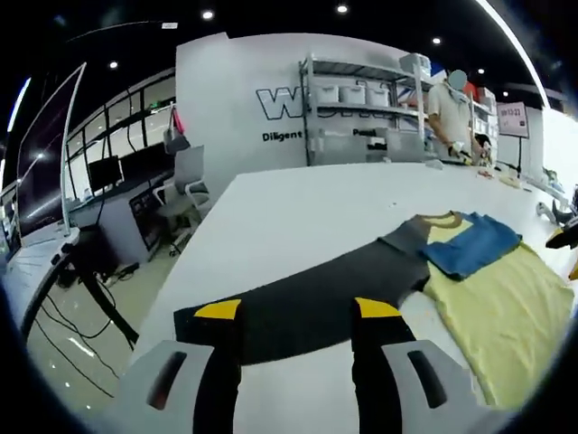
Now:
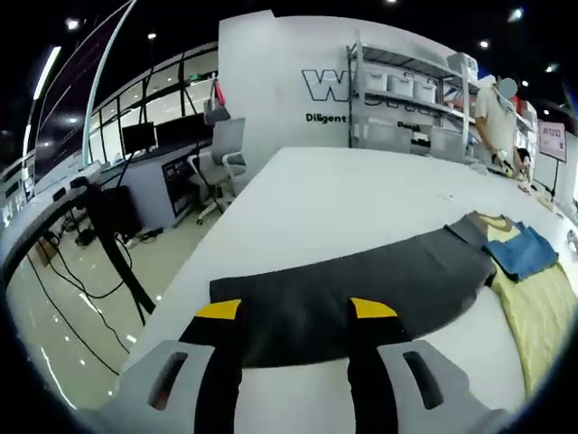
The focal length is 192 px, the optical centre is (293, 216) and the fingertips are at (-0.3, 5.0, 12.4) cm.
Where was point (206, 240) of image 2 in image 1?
[178, 265]
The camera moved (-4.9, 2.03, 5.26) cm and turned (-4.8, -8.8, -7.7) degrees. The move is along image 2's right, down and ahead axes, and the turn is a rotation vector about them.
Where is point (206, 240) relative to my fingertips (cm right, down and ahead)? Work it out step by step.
Same point in image 1: (178, 265)
Lens distortion: too large to triangulate
Depth by eye ≈ 23.0 cm
Right of the camera ≈ -11.3 cm
Down from the camera ≈ 3.2 cm
Offset = (right, down, depth) - fingertips = (-11.3, 3.2, 23.0) - (-0.3, 5.0, 12.4) = (-11.0, -1.8, 10.6) cm
Between the fingers? no
